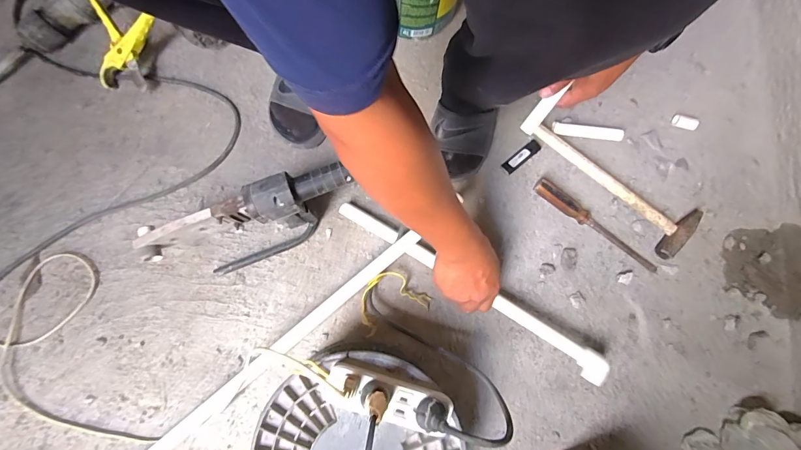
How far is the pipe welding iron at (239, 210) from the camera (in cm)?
54.1
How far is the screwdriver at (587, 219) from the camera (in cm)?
61.8
